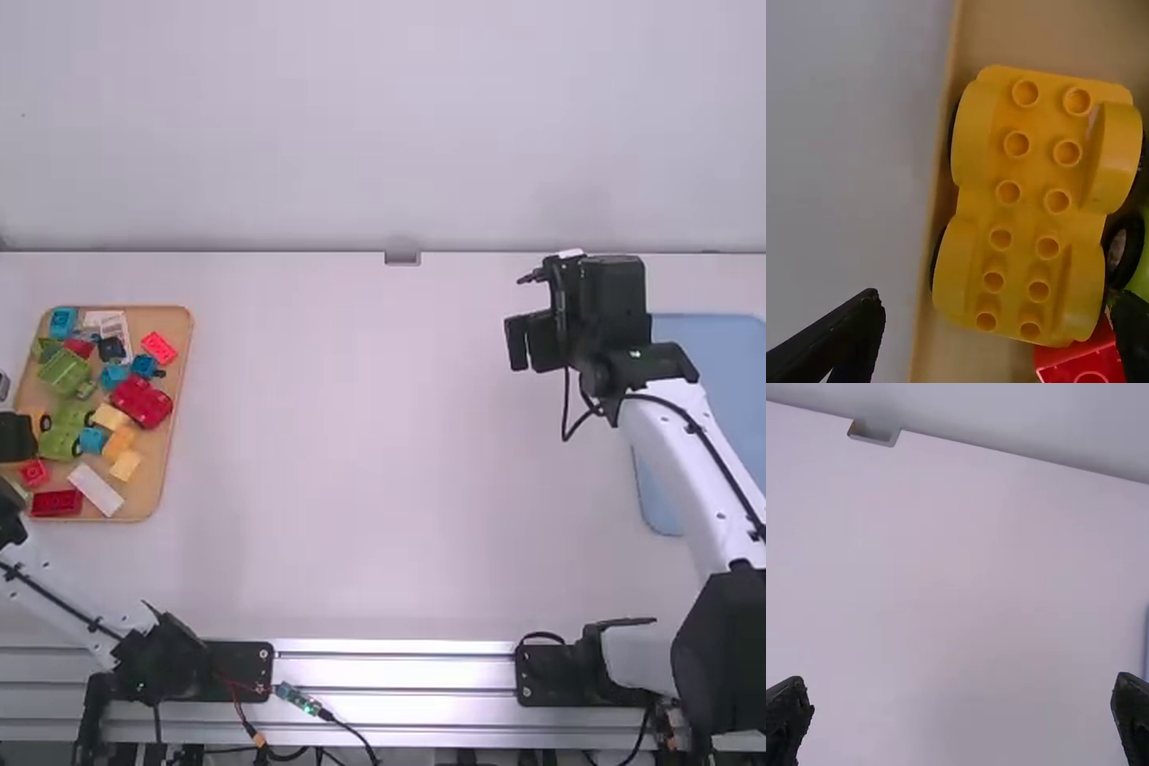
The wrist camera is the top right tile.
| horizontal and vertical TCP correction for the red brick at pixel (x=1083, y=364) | Right: 3 centimeters, down: 3 centimeters |
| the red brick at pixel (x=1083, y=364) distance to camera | 11 centimeters |
